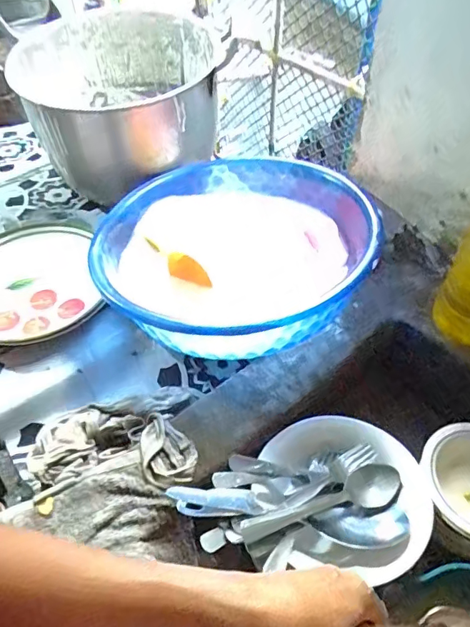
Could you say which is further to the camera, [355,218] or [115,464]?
[355,218]

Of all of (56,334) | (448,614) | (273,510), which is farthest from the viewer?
(56,334)

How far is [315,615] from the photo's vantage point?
29.3 centimetres

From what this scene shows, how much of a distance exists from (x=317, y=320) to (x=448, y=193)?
8.72 inches

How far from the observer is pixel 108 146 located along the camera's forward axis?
68.6 centimetres

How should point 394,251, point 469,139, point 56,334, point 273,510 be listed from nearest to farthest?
point 273,510, point 469,139, point 56,334, point 394,251

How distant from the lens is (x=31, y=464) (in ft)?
1.71

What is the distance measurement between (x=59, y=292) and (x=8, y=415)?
17.1 centimetres

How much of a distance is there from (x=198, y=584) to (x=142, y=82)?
85.4 centimetres

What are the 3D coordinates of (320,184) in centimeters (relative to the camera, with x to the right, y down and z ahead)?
(12.1, -18.2, 66.5)

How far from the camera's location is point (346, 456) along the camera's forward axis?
0.51m

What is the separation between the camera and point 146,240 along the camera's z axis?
2.197 feet

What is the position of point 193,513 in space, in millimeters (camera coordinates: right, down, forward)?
(-39, 185, 434)

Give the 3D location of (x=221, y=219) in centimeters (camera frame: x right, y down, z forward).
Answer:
(-2.1, -14.2, 71.0)

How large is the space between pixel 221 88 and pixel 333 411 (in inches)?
24.12

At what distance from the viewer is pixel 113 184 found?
0.79 meters

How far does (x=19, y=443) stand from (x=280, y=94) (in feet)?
2.09

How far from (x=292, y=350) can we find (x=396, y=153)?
0.28 metres

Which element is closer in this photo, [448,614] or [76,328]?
[448,614]

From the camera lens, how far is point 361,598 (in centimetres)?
31.9

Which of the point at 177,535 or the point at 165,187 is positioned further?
the point at 165,187

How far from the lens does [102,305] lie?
0.60 metres

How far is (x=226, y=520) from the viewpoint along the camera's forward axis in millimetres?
432
